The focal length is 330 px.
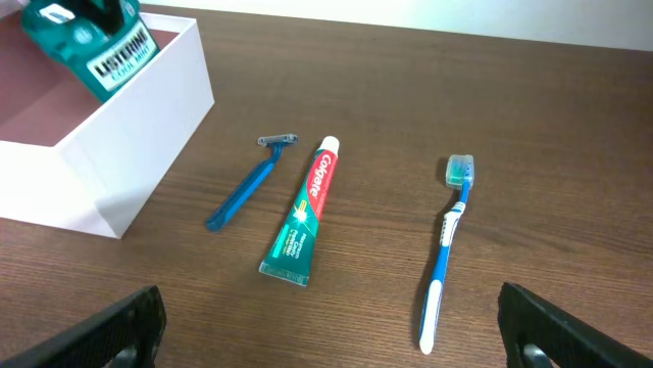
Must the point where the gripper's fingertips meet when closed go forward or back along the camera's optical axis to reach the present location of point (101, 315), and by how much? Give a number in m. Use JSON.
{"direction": "back", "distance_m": 0.021}

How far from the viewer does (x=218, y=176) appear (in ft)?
1.001

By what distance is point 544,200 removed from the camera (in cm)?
30.0

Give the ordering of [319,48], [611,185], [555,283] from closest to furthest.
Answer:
[555,283] < [611,185] < [319,48]

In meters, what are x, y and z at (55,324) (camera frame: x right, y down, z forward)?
(-0.172, 0.091, 0.211)

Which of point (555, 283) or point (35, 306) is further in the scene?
point (555, 283)

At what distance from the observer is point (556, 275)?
0.249 metres

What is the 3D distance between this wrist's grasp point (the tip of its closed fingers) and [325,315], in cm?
13.8

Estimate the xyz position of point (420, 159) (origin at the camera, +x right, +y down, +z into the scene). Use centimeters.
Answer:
(9.7, -2.3, 33.1)

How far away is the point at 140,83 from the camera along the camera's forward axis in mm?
244

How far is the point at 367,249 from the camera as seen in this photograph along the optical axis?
0.258 m

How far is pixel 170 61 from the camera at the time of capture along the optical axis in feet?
0.912

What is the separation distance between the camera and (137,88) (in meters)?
0.241

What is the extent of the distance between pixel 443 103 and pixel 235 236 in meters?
0.291

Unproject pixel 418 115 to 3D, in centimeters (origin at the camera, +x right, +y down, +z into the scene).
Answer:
(11.1, -7.8, 38.4)

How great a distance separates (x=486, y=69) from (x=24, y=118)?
1.861ft

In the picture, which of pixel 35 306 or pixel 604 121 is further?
pixel 604 121

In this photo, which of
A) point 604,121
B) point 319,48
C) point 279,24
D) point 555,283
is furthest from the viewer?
point 279,24

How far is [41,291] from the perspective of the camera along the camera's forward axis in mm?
225

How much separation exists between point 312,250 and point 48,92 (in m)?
0.370

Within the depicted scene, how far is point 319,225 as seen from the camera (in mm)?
273

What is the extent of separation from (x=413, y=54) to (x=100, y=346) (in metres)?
0.507

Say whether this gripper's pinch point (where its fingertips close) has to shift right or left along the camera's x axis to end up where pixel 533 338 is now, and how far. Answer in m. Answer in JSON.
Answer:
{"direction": "right", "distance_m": 0.051}

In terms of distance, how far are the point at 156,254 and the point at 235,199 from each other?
0.072 m

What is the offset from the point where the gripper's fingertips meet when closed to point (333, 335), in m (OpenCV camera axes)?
(0.006, 0.064, 0.119)

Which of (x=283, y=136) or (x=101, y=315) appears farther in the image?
(x=283, y=136)

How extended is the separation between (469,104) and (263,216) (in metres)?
0.288
